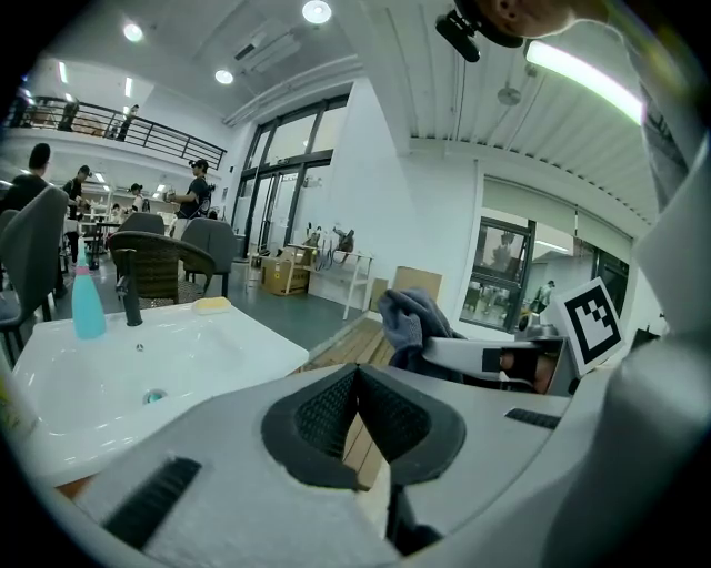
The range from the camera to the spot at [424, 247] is 2.1m.
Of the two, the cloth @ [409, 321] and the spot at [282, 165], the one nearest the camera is the cloth @ [409, 321].
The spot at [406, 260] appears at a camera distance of 2.2m.
